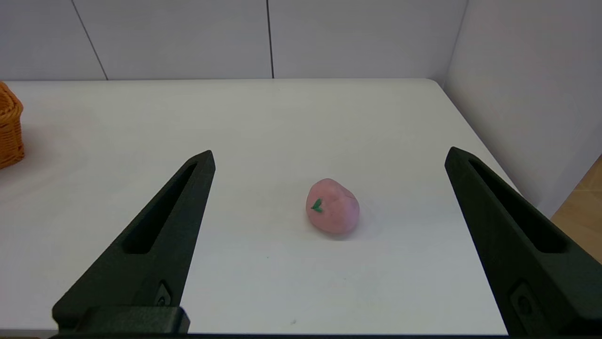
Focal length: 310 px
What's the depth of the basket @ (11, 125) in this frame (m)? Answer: 0.447 meters.
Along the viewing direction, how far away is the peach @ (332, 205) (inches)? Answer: 13.1 inches.
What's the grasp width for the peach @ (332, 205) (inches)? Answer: 2.6 inches.
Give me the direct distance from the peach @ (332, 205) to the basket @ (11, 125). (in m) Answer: 0.488 meters.
